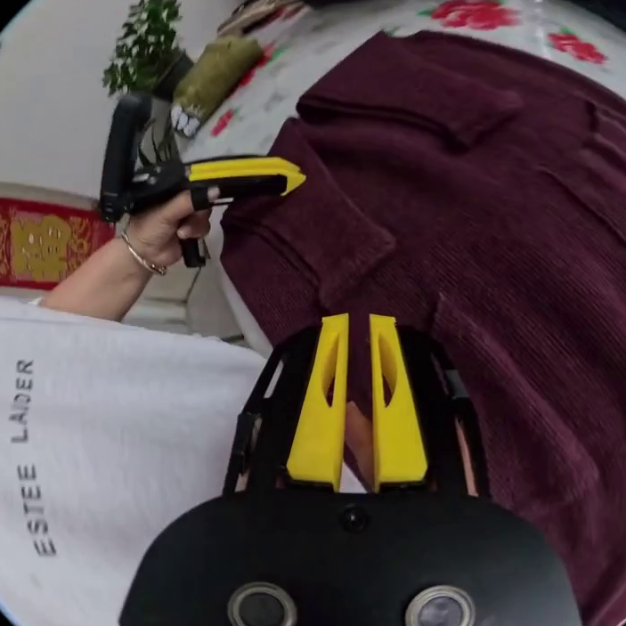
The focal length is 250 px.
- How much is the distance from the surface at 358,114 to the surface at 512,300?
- I'd say 335 mm.
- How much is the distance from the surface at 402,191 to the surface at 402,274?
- I'd say 101 mm.
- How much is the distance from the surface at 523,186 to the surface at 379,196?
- I'd say 165 mm.
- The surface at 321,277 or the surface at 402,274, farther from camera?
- Farther: the surface at 321,277
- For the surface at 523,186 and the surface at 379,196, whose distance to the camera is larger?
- The surface at 379,196 is more distant.
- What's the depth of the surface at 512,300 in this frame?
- Somewhere near 184 mm.
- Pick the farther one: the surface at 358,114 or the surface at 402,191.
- The surface at 358,114, by depth.
